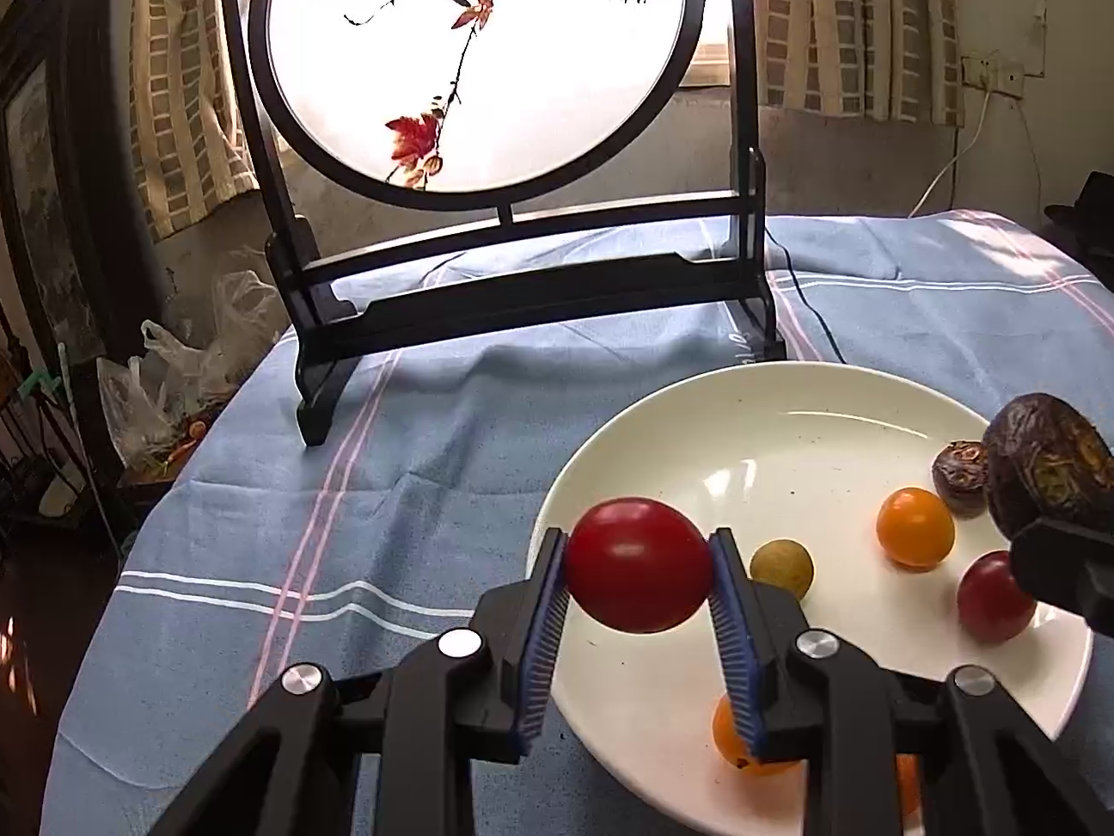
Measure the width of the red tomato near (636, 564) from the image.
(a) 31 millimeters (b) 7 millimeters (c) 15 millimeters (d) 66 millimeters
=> (a) 31 millimeters
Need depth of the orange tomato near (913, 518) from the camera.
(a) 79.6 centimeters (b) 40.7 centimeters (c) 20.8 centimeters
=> (c) 20.8 centimeters
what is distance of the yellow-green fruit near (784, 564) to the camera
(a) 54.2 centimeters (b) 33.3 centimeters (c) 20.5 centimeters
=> (c) 20.5 centimeters
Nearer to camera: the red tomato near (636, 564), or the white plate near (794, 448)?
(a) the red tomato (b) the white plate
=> (a) the red tomato
